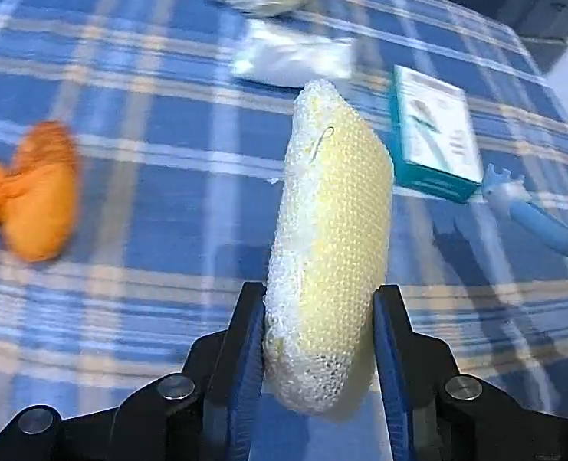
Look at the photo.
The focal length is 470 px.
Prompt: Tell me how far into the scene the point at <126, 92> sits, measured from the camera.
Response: 9.2 in

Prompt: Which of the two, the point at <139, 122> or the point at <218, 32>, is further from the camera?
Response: the point at <218, 32>

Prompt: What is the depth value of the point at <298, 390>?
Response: 4.2 in

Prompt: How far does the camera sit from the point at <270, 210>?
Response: 8.7 in

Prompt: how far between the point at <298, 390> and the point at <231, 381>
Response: 1.1 in

